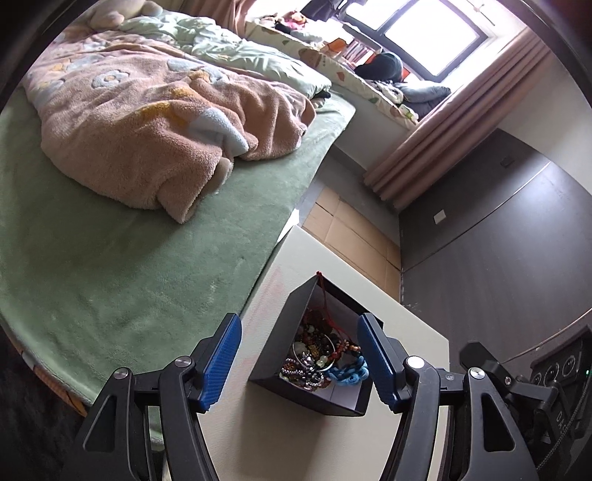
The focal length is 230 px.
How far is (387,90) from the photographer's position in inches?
50.70

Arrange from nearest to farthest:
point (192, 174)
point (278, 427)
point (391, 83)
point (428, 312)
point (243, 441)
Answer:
point (243, 441), point (278, 427), point (192, 174), point (428, 312), point (391, 83)

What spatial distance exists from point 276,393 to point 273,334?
0.061 m

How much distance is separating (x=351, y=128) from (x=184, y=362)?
1.763 m

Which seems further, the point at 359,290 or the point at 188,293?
the point at 359,290

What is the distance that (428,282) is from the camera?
105.3 cm

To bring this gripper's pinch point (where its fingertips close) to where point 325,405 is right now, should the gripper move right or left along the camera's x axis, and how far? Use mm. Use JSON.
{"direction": "right", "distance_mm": 26}

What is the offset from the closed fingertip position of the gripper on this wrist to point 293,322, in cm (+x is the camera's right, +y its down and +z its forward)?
(-0.3, 2.4, 6.9)

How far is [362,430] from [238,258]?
26.8 cm

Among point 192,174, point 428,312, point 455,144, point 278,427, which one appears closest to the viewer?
point 278,427

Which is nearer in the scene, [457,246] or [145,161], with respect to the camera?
[145,161]

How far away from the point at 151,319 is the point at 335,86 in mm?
1716

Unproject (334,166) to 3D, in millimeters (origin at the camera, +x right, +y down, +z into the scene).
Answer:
(273, -674, 1584)

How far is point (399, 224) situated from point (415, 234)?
0.940ft

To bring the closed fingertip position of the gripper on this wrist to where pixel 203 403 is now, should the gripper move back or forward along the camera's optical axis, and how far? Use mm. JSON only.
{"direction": "back", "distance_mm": 69}

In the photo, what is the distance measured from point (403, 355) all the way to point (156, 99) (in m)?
0.326

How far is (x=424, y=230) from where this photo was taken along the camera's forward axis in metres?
1.327

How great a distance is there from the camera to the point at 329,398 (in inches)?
8.72

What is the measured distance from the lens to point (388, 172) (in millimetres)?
1465

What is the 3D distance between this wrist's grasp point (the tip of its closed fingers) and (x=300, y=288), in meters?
0.115

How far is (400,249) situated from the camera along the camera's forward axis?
1478 millimetres

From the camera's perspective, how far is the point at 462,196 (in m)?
1.123

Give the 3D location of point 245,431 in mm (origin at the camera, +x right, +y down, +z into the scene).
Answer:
(-48, 160, 161)

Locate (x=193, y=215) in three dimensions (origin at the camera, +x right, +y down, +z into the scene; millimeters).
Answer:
(-125, -50, 251)

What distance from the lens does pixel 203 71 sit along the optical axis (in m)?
0.281

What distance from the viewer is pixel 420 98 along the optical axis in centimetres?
126.7

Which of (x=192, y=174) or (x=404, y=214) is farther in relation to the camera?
(x=404, y=214)
